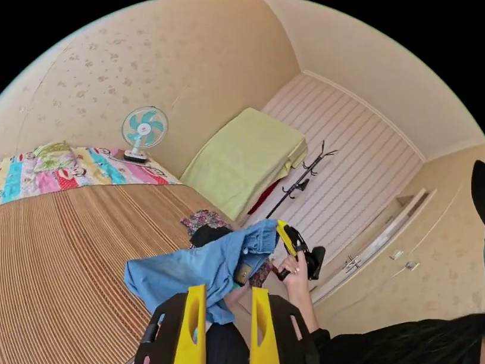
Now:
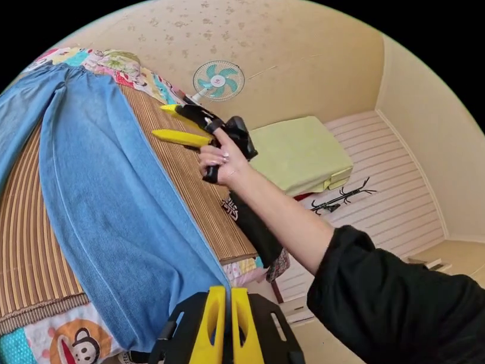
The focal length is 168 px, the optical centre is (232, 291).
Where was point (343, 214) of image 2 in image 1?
[315, 186]
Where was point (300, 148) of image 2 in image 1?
[248, 145]
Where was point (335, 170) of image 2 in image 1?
[290, 148]
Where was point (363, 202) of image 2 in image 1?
[330, 166]
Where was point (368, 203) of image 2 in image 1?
[334, 165]
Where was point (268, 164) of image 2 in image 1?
[227, 173]
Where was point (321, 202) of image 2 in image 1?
[291, 185]
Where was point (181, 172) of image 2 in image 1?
[138, 253]
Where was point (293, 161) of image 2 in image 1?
[247, 160]
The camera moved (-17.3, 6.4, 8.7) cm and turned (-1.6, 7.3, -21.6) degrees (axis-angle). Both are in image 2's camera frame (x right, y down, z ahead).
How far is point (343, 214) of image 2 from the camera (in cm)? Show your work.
In image 1: (315, 186)
Lens distortion: too large to triangulate
Depth by eye ~ 177.6 cm
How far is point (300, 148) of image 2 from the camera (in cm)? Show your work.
In image 1: (248, 145)
Lens distortion: too large to triangulate
Depth by eye ~ 146.0 cm
